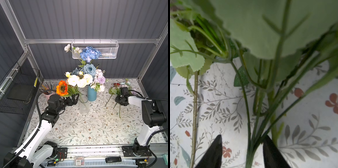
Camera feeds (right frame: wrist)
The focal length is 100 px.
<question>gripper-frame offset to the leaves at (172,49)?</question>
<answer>left: 6.3 centimetres, up: 7.4 centimetres, forward: 3.3 centimetres</answer>
